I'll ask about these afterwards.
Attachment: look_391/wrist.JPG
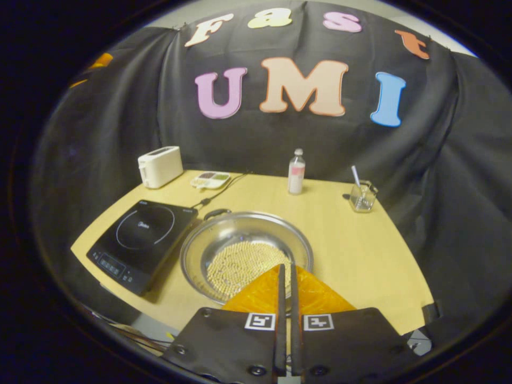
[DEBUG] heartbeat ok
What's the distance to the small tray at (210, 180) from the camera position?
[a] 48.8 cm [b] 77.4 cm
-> b
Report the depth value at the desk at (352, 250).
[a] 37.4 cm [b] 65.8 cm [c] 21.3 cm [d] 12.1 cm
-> a
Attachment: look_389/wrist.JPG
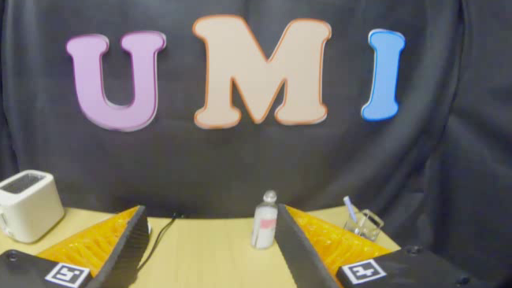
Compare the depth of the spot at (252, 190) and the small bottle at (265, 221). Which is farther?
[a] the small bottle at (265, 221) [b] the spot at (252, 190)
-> b
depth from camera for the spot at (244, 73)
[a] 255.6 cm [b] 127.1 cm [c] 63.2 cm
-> c
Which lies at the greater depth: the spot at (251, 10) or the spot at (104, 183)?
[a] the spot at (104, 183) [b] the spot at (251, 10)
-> a
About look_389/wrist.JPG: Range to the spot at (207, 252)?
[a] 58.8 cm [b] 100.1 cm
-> a
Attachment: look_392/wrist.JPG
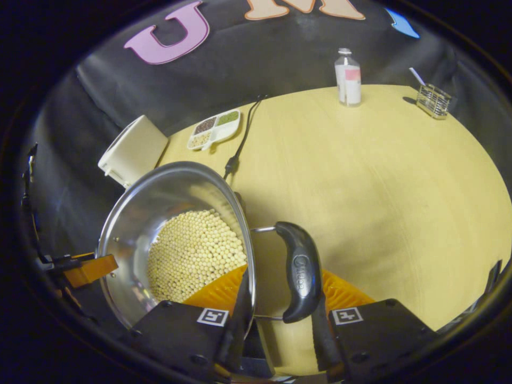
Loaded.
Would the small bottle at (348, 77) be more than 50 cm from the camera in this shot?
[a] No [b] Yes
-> a
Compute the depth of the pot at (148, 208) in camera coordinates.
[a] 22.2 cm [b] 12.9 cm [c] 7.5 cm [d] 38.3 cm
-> a
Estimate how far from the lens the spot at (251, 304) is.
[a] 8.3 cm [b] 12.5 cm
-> a
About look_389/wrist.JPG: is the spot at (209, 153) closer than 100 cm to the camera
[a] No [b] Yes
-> b
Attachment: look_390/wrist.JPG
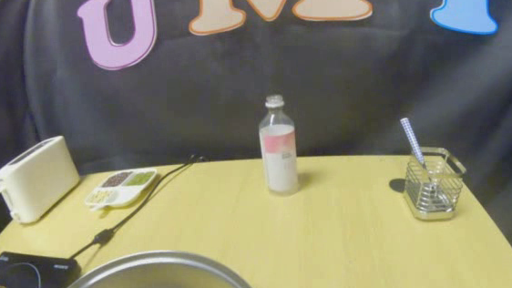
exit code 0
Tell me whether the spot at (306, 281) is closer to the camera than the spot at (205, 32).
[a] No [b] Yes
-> b
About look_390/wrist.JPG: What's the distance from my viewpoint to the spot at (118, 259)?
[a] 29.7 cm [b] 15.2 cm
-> a
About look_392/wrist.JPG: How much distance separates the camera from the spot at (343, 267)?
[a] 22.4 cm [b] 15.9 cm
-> b
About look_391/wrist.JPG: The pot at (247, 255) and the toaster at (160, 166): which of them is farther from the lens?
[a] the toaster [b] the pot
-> a
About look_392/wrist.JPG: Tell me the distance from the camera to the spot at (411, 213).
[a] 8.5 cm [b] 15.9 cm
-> b
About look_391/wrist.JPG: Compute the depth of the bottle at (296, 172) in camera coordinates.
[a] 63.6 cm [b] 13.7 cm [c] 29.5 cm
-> a
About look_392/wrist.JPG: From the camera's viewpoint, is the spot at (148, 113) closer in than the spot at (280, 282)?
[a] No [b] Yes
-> a
